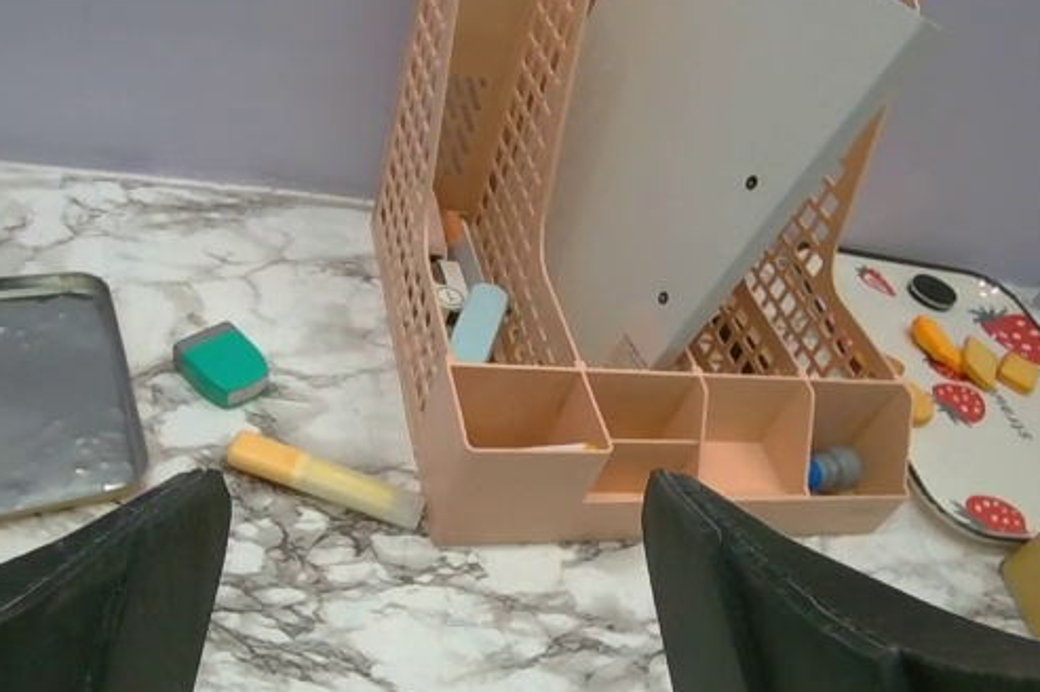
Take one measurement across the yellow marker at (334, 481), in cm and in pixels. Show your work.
Physical size ≈ 11.6 cm
Endpoints: (231, 446), (420, 512)
Size in pixels = sqrt((420 - 231)^2 + (512 - 446)^2) = 200 px
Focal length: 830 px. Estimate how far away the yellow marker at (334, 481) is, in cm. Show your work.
Depth = focal length * physical size / size in pixels = 830 * 11.6 / 200 = 48.1 cm
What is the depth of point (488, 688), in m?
0.431
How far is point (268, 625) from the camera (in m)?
0.427
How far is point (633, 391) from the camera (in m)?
0.510
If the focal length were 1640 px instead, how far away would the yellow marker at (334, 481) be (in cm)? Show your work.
Depth = focal length * physical size / size in pixels = 1640 * 11.6 / 200 = 95.1 cm
